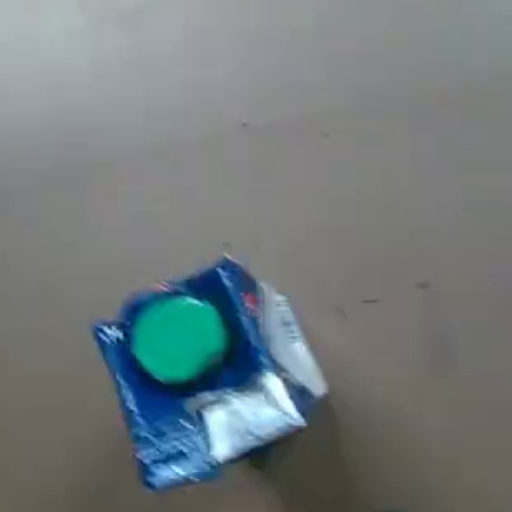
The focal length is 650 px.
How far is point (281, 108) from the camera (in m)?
0.446
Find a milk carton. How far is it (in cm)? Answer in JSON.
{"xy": [198, 368], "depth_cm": 24.2}
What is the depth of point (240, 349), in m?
0.243
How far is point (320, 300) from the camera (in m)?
0.428
